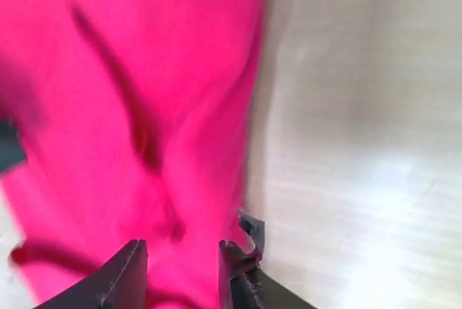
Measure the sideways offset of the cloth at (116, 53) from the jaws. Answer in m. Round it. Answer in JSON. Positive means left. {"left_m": 0.03}
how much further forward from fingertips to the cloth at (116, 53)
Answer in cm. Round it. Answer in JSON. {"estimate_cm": 8}
